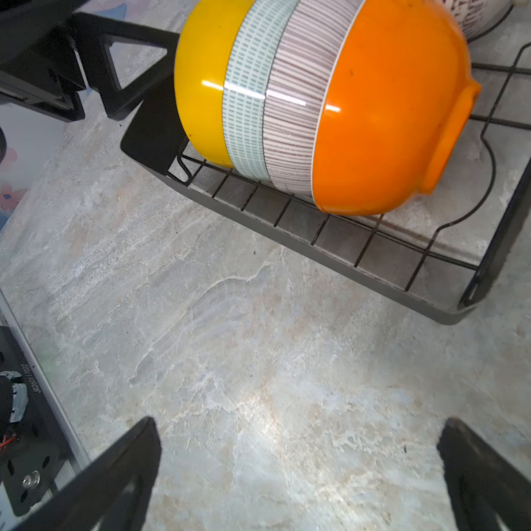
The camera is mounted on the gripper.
wrist cam: the yellow bowl at 213,23 above or below the jaws' center line, how far
[metres] Answer in JSON. Positive means up.
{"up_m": 0.126}
wrist cam: the orange bowl at 402,91 above or below the jaws' center line, how far
[metres] Answer in JSON. Positive means up.
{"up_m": 0.094}
What left-right shift would put the TCP in line with the yellow bowl at 213,23 in metres? Answer in JSON. Count right as positive.
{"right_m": -0.051}
Estimate how much forward motion is left before the fingertips draw even with the orange bowl at 402,91. [metres] Answer in JSON.
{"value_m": 0.094}
Would the gripper still be short of the yellow bowl at 213,23 after advancing 0.07 m in the direction it points? Answer in JSON.
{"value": true}
Could you work out how far sideways the hand needs to shift to line up with the orange bowl at 402,91 in metres? Answer in JSON. Count right as positive.
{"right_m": 0.045}
